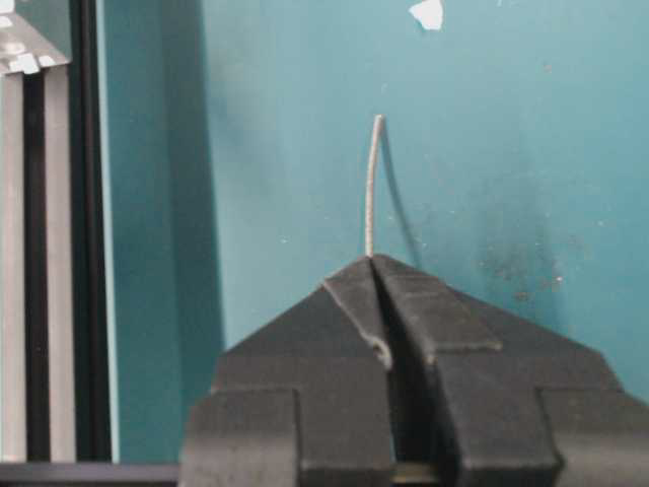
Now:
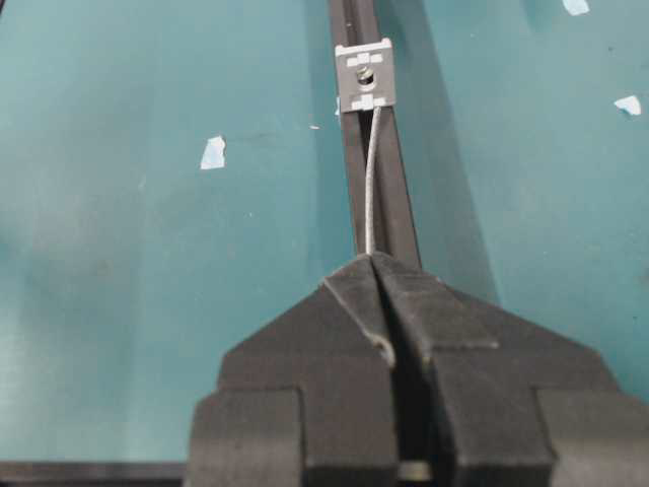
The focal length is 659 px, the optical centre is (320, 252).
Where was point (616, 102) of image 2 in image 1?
[411, 9]
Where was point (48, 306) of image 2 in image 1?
out of view
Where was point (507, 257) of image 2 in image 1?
[240, 246]
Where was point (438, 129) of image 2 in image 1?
[183, 44]
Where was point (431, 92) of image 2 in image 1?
out of view
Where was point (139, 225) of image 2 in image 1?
out of view
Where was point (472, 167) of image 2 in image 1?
[216, 109]
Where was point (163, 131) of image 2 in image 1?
out of view
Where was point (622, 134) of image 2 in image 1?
[410, 61]
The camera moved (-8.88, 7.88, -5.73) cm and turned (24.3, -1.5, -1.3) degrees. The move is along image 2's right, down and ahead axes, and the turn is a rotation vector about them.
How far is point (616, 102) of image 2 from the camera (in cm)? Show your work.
Match in image 1: (411, 9)
Lens distortion: small
With the camera's turn undone = (411, 9) rotated by (-24.3, 1.5, 1.3) degrees = (425, 301)
Shift in y = 301 − 102 = 199 px
Pixels from centre = 301 − 252 = 49 px
Depth = (focal length × move down − pixels from centre × move ahead) / shift = (659 × 7.88 − 49 × (-5.73)) / 199 = (5192.92 − (-280.77)) / 199 = 5473.69 / 199 = 27.5 cm
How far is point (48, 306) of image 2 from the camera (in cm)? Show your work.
Match in image 1: out of view, so can't triangulate
Depth by eye ≈ 25.6 cm
